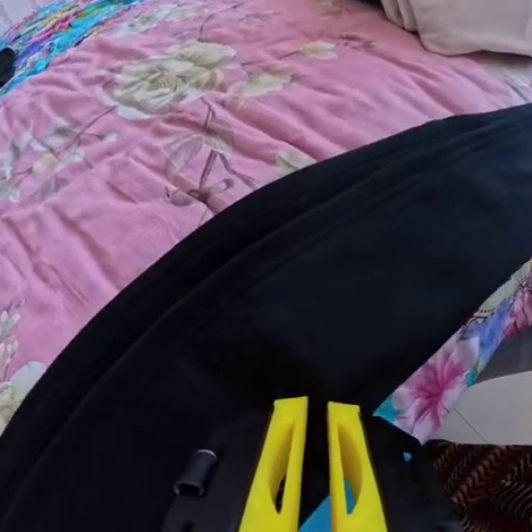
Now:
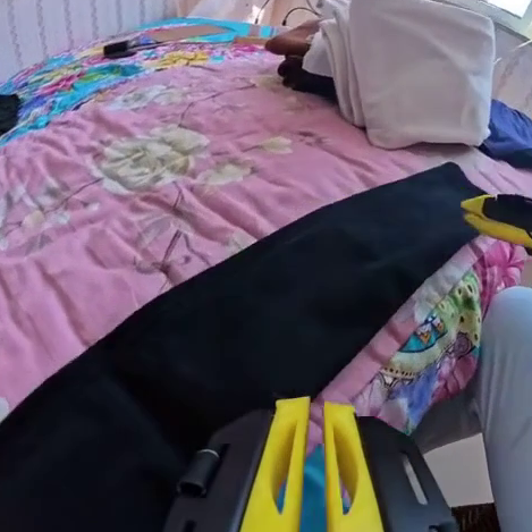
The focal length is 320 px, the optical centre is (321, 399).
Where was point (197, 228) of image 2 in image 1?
[236, 146]
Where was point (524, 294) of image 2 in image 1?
out of view
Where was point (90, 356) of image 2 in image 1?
[127, 304]
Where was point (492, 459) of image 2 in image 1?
out of view
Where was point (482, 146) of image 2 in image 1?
out of view
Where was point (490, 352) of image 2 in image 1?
out of view
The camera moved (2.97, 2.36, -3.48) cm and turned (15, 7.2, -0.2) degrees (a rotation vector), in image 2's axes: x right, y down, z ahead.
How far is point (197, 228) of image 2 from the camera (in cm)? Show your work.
Match in image 1: (236, 146)
Lens distortion: too large to triangulate
Depth ≈ 38.1 cm
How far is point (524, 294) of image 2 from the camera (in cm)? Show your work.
Match in image 1: out of view, so can't triangulate
Depth ≈ 49.3 cm
